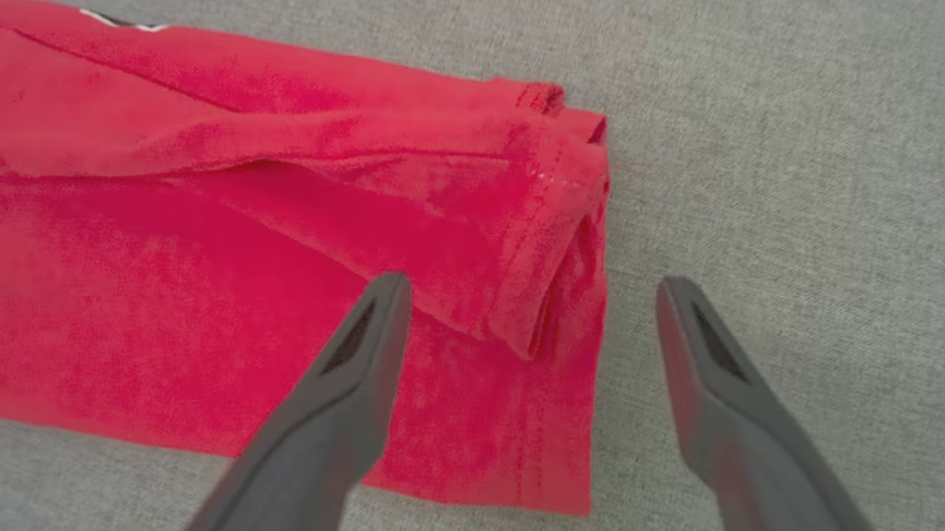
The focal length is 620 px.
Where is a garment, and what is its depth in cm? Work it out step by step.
Location: (67, 207)
Edges: (108, 435), (190, 27)
Apparent size = √((190 - 108)² + (435 - 27)²) = 416 px
True size ≈ 12.0 cm
Depth = focal length · true size / apparent size = 620 · 12.0 / 416 = 17.9 cm
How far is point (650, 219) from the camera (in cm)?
18.6
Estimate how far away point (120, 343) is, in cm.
16.8
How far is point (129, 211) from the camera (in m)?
0.175
